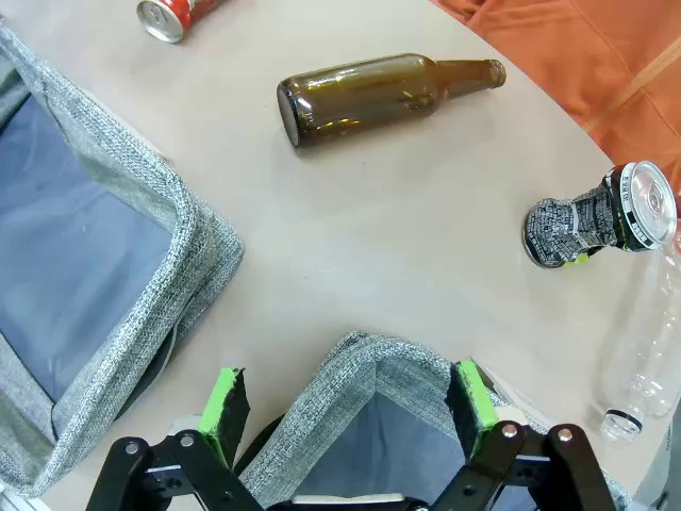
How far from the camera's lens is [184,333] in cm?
24.4

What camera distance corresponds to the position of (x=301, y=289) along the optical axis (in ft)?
0.871

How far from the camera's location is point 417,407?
0.837 ft

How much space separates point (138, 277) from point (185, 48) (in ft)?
0.660

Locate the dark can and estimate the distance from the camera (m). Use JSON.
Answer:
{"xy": [595, 217], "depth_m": 0.220}

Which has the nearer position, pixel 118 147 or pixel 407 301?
pixel 118 147

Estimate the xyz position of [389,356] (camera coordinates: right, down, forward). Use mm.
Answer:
(23, 44, 181)

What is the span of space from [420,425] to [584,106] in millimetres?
347

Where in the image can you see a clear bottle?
(637, 351)

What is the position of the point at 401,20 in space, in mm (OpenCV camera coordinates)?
(58, -236, 319)

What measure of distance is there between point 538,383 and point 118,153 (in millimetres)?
336

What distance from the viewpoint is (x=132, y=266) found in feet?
0.805

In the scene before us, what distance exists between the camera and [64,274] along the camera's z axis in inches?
9.25

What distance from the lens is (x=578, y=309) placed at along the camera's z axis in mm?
298

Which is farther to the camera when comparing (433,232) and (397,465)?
(433,232)

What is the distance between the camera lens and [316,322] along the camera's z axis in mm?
263

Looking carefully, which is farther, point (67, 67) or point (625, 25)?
point (67, 67)

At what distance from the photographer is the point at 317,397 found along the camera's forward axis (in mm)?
173

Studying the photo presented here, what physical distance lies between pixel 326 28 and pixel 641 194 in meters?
0.288
